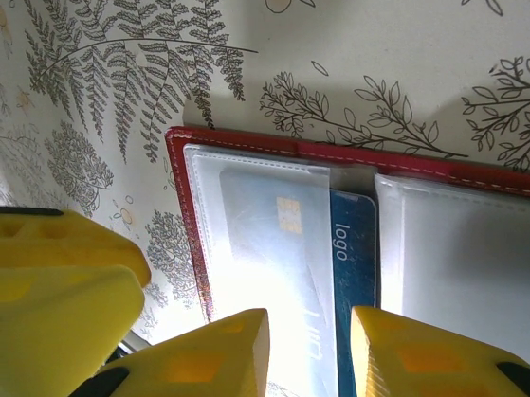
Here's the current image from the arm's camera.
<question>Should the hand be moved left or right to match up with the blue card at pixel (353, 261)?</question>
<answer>right</answer>
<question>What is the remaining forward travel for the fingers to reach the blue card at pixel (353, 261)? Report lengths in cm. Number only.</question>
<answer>1.7</answer>
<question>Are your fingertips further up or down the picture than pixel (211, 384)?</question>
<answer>up</answer>
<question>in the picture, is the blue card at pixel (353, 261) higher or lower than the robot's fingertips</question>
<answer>higher</answer>
